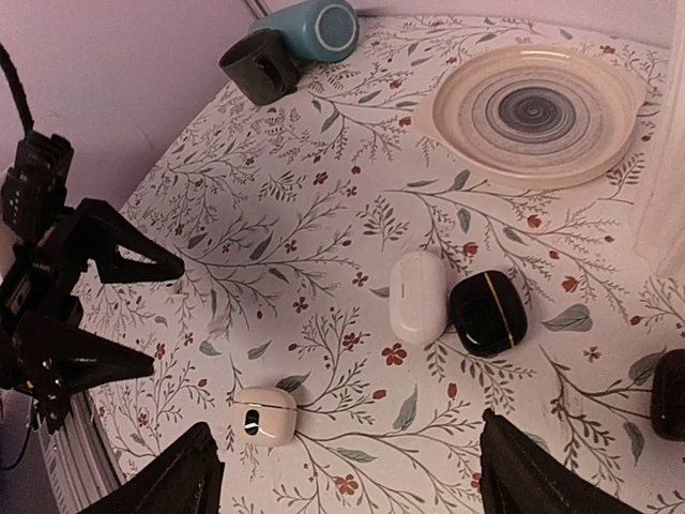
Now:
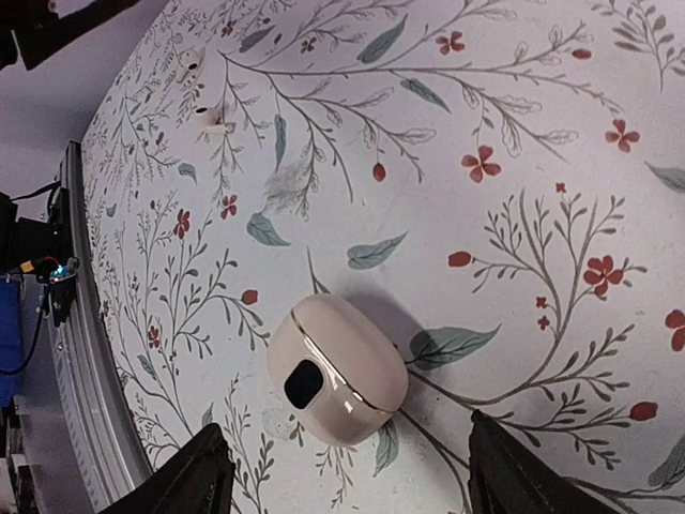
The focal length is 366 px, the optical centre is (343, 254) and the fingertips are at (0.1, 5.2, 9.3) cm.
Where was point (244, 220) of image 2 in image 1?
[197, 345]
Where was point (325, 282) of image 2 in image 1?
[239, 368]
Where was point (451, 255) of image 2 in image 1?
[289, 346]
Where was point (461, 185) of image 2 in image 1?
[292, 316]
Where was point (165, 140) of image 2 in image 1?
[143, 301]
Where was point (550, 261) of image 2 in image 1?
[328, 340]
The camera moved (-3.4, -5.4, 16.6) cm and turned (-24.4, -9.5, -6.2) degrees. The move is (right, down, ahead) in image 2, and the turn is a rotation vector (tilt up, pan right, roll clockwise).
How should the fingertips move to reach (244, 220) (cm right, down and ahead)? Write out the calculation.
In image 1: (197, 345)
Lens distortion: too large to triangulate
Depth ≈ 18.4 cm
Right of the camera ≈ -5.1 cm
Down from the camera ≈ -1.8 cm
From the fingertips = (right, down, depth) - fingertips = (-5.1, -1.8, 18.4) - (0.1, 5.2, 9.3) = (-5.2, -7.0, 9.1) cm
Is that point where the fingertips would close? no
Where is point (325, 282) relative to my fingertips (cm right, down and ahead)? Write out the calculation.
In image 1: (239, 368)
Lens distortion: too large to triangulate
Depth ≈ 15.0 cm
Right of the camera = (x - centre x) · depth / focal length = (325 - 343) · 15.0 / 366 = -0.7 cm
Down from the camera = (y - centre y) · depth / focal length = (282 - 254) · 15.0 / 366 = 1.1 cm
From the fingertips = (right, down, depth) - fingertips = (-0.7, 1.1, 15.0) - (0.1, 5.2, 9.3) = (-0.8, -4.1, 5.7) cm
Is that point where the fingertips would close? no
